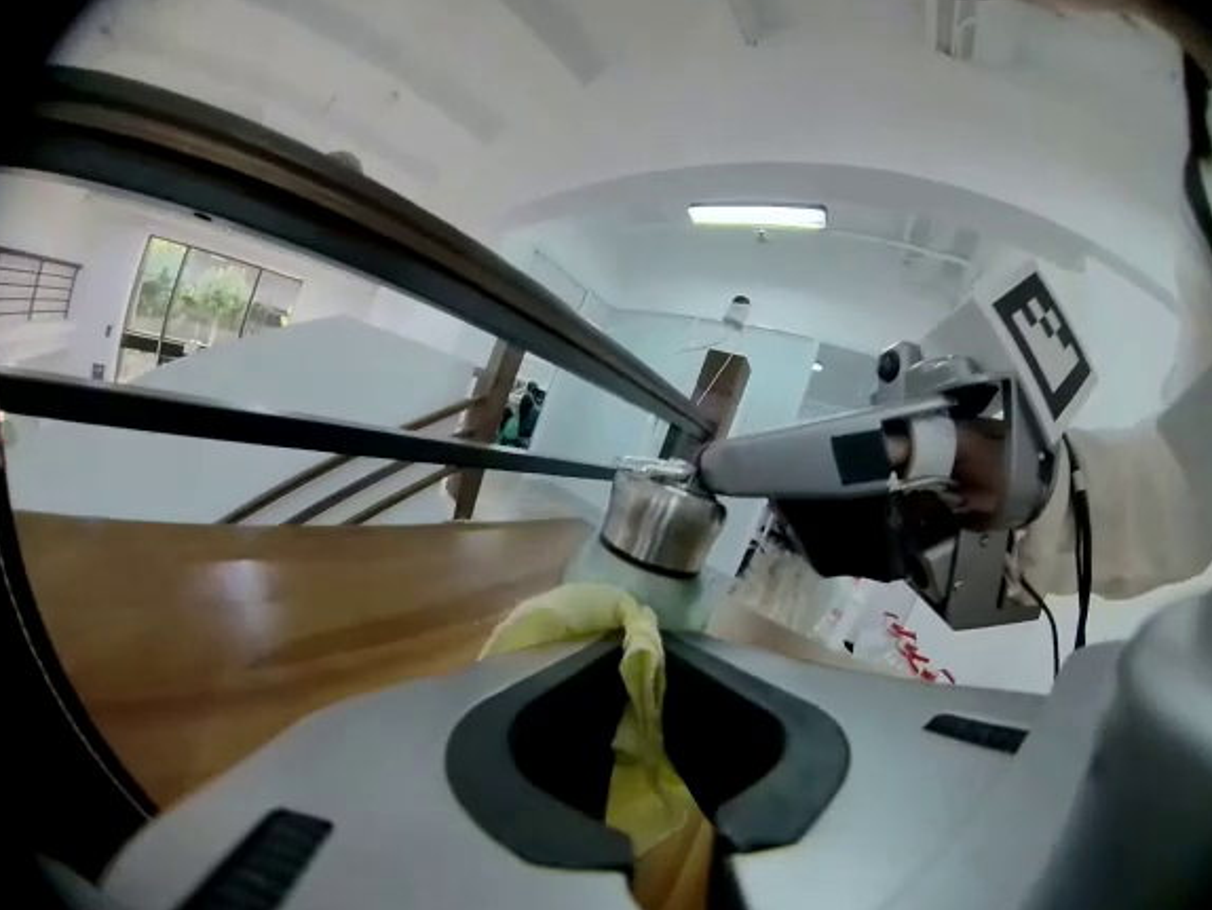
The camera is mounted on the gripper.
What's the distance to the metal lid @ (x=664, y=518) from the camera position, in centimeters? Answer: Its depth is about 13 centimeters.
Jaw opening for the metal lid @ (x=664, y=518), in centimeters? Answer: Close to 5 centimeters.
